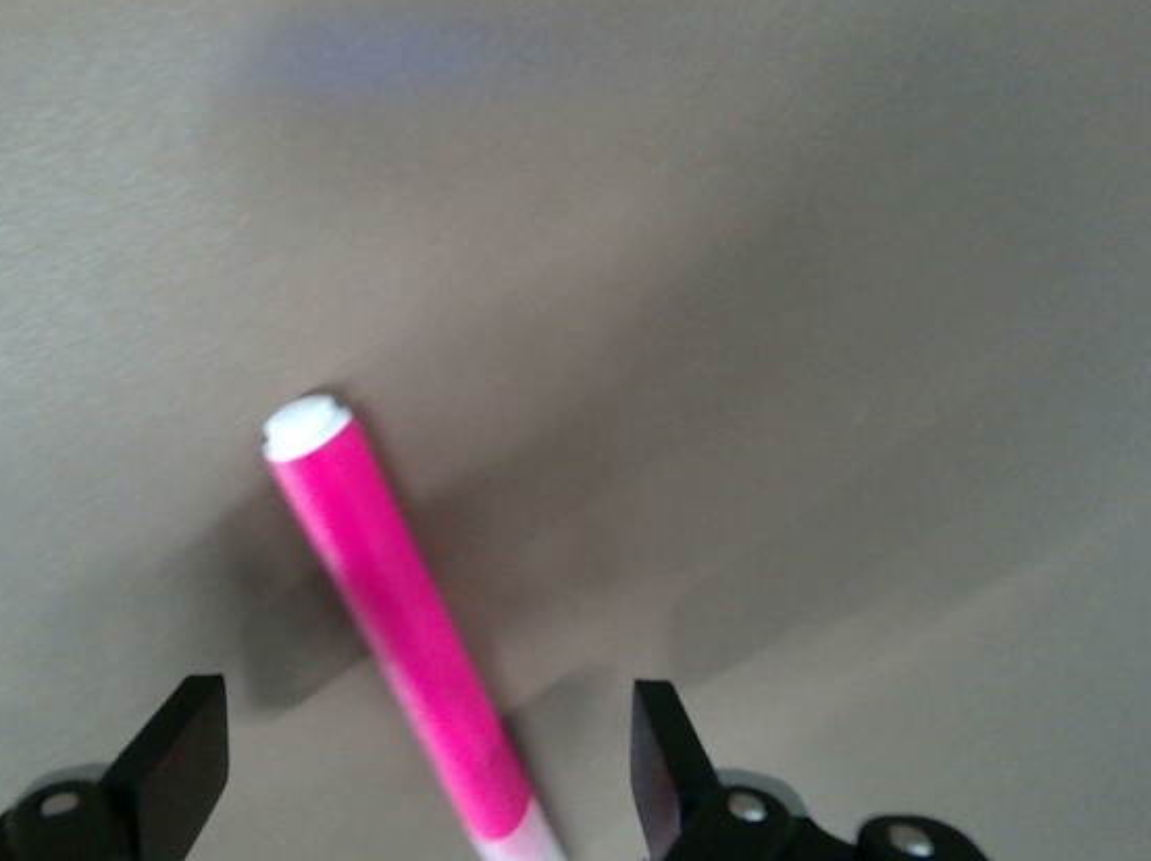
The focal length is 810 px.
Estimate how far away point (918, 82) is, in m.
0.133
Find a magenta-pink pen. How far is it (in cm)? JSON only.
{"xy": [315, 448], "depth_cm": 13.6}
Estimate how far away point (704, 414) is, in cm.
14.9
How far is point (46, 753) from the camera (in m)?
0.161
